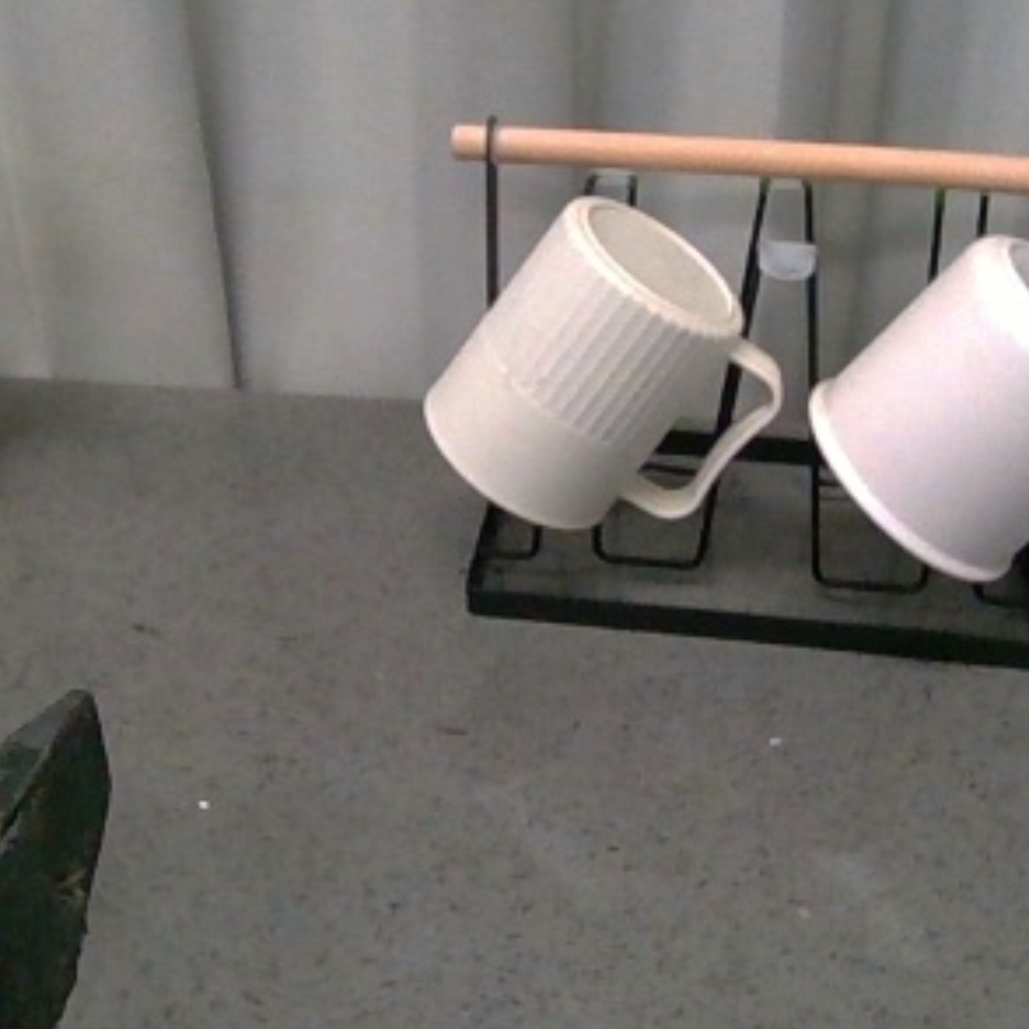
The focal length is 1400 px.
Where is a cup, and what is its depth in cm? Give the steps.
Pixel: (617, 330)
Edges: (512, 514), (708, 262)
Span in pixels = √((708 − 512)² + (514 − 262)²) = 319 px
Real span ≈ 11.4 cm
Distance from the camera = focal length × real span / span in pixels = 1400 × 11.4 / 319 = 50.0 cm
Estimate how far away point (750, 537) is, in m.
0.585
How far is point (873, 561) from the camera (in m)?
0.570
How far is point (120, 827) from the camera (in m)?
0.455
